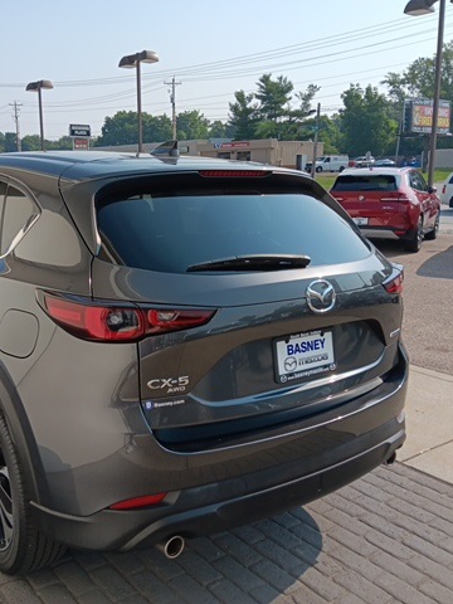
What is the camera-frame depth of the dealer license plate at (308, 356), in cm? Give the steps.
Opposite edges: (276, 361), (333, 349)
Real span across the view ≈ 20.8 cm
Span in pixels = √((333 − 276)² + (361 − 349)²) = 58 px
Focal length ≈ 600 px
Depth = focal length × real span ÷ span in pixels = 600 × 20.8 ÷ 58 = 215.2 cm
